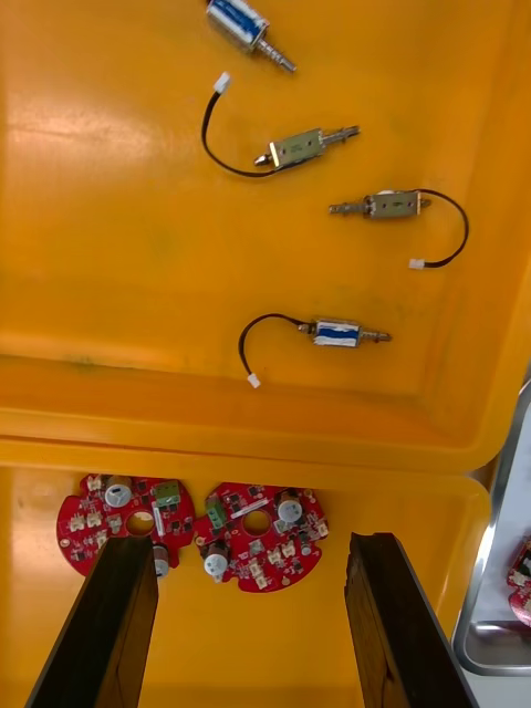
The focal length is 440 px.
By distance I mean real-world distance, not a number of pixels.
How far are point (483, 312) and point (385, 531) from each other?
0.183 metres

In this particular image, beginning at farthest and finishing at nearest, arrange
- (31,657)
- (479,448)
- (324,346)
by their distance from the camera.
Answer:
(31,657), (324,346), (479,448)

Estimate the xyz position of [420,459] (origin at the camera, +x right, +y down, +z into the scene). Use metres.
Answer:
(0.091, 0.064, 0.238)

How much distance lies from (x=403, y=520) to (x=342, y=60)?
1.006 ft

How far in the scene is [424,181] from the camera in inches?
10.36

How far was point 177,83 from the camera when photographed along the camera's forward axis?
9.41 inches

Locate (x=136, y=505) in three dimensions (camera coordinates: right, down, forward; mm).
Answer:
(-80, 110, 295)

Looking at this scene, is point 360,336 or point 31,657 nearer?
point 360,336

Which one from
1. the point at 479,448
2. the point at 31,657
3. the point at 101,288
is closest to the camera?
the point at 479,448

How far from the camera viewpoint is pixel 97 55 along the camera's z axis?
232 millimetres

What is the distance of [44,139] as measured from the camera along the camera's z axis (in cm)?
24.1

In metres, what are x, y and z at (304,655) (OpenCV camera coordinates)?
(0.041, 0.257, 0.354)

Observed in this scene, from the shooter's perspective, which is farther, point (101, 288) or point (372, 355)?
point (372, 355)

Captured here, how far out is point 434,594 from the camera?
270 mm

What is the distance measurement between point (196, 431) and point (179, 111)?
17.7 centimetres

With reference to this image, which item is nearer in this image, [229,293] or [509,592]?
[229,293]

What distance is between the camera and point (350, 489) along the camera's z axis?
0.783 feet

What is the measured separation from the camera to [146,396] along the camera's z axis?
0.251m

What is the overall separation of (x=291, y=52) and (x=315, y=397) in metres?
0.203

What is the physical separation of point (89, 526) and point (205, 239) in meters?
0.200

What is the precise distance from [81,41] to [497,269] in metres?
0.257

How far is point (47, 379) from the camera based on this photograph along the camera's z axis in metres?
0.253

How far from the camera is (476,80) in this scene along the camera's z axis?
25.1 cm
